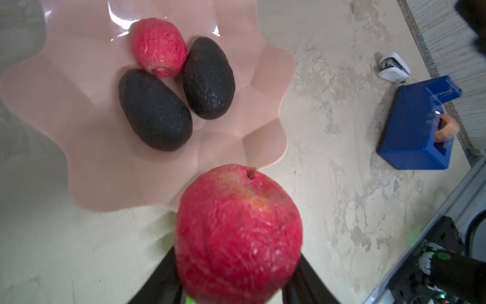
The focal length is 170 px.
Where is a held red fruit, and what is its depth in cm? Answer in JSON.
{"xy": [238, 237], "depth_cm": 5.9}
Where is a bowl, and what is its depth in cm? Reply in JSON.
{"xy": [116, 175], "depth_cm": 15.8}
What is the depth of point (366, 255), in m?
0.281
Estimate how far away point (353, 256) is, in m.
0.274
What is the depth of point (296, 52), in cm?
28.4
